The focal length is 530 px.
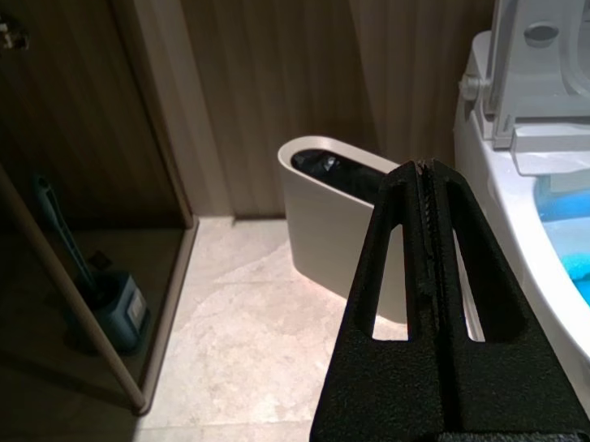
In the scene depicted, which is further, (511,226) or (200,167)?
(200,167)

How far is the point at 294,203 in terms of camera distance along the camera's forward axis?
101.3 cm

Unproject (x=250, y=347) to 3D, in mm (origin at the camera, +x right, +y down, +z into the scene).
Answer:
(-85, 250, 1077)

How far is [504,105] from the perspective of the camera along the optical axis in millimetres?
714

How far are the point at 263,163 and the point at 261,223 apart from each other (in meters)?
0.174

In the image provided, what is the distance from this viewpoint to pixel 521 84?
0.690 metres

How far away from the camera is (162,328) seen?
1.123 m

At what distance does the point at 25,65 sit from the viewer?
1.055 metres

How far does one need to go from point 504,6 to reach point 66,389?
1009 millimetres

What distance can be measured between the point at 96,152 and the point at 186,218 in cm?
23.6

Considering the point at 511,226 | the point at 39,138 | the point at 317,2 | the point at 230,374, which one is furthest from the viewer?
the point at 39,138

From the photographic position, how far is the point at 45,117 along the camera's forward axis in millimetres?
1146

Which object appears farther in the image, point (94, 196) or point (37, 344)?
point (94, 196)

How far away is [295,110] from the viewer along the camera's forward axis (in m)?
1.085

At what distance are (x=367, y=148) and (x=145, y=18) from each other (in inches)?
19.51

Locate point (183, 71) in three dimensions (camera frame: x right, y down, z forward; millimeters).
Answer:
(-207, -284, 1036)

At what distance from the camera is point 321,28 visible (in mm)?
945

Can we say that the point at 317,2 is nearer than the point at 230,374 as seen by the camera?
Yes

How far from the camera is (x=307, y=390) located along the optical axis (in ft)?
3.267

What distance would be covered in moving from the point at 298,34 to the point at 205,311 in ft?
1.941

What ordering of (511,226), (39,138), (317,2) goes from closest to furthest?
(511,226) < (317,2) < (39,138)

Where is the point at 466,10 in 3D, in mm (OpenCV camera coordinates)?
(302, -373, 894)

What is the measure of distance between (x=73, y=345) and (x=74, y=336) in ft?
0.070
